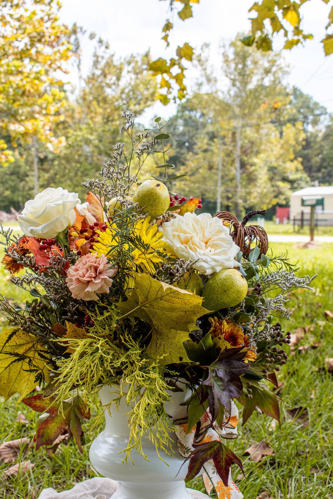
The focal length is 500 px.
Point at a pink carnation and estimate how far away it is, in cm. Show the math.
Position in the image: (90, 277)
Edge pixels: (72, 292), (107, 262)
Size in the image = sqrt((107 - 72)**2 + (292 - 262)**2) = 46 px
Real size ~ 6.6 cm
Distance = focal length * real size / size in the image = 500 * 6.6 / 46 = 71.7 cm
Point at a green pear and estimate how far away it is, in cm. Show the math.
Position in the image: (224, 290)
Edge pixels: (202, 305), (242, 276)
Size in the image = sqrt((242 - 202)**2 + (305 - 276)**2) = 49 px
Real size ~ 7.6 cm
Distance = focal length * real size / size in the image = 500 * 7.6 / 49 = 77.6 cm
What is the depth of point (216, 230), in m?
0.795
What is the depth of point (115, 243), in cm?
76.6
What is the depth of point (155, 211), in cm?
81.1
